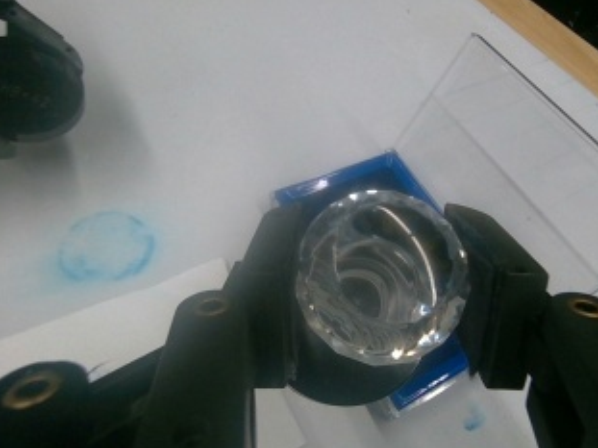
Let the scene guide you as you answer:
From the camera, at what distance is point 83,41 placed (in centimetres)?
33.3

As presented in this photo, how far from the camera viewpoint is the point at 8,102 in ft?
0.702

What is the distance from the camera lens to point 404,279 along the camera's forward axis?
8.5 cm

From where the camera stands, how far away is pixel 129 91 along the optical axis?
1.007ft

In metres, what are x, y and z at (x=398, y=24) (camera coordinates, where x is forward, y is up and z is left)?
(0.376, 0.184, -0.092)

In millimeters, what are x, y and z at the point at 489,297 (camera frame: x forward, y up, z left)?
(76, -14, -36)

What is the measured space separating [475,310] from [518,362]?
12 mm

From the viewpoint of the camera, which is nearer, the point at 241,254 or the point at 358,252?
the point at 358,252

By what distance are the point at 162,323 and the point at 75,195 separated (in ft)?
0.327

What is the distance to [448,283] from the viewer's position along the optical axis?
0.081 m

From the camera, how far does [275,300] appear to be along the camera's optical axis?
76mm

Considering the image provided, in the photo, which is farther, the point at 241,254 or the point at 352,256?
the point at 241,254

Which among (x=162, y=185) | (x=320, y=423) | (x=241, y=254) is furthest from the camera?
(x=162, y=185)

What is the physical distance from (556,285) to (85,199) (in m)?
0.282

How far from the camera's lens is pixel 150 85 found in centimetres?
31.1

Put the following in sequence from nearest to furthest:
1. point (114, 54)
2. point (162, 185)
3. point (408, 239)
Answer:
point (408, 239) → point (162, 185) → point (114, 54)

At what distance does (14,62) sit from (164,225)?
10.5 cm

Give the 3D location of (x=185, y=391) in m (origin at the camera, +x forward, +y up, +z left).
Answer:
(0.056, -0.022, 0.015)

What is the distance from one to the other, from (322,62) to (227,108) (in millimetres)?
92

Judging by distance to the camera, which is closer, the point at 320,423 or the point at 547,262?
the point at 320,423

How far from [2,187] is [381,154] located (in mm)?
231

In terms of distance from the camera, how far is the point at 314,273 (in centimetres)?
8.5

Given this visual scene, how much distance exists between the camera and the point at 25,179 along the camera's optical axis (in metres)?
0.261
